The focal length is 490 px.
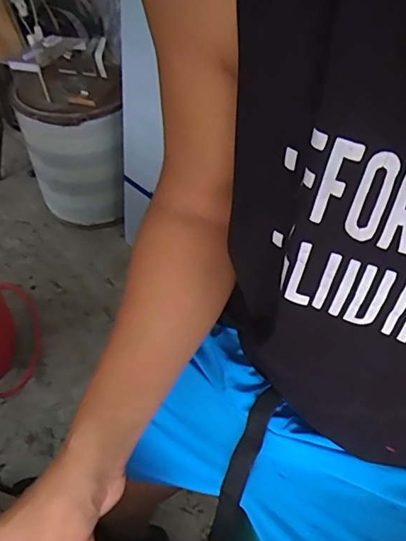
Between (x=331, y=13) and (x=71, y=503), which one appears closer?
(x=331, y=13)

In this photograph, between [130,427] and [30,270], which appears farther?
[30,270]

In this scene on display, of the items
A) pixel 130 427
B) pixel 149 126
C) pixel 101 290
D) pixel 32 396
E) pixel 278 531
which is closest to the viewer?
pixel 130 427

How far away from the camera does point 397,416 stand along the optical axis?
12.66 inches

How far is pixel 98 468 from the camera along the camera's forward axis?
1.188 ft

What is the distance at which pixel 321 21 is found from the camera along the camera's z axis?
0.211m

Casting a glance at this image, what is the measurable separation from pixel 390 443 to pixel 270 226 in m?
0.192

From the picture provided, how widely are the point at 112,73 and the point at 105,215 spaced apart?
502 mm

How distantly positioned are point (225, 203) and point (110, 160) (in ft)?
4.729

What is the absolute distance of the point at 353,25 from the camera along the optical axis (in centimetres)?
19.9

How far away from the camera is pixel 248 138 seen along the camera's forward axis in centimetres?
28.2

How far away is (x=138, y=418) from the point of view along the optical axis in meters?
0.395

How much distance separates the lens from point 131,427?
1.280ft

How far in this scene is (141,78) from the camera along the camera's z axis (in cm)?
146.2

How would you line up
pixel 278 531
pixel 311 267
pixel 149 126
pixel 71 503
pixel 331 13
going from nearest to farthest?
1. pixel 331 13
2. pixel 311 267
3. pixel 71 503
4. pixel 278 531
5. pixel 149 126

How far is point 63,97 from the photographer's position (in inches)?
66.22

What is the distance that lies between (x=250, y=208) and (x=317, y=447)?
239 millimetres

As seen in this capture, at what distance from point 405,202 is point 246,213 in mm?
114

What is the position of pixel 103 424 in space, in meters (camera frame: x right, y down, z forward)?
(-0.076, 0.118, 0.371)

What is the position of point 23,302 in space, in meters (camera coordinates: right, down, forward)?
(-0.591, 0.107, 1.645)

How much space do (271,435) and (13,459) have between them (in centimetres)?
104.9

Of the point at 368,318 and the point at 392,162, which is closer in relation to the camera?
the point at 392,162

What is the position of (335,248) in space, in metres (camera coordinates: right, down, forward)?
(0.074, -0.012, 0.269)
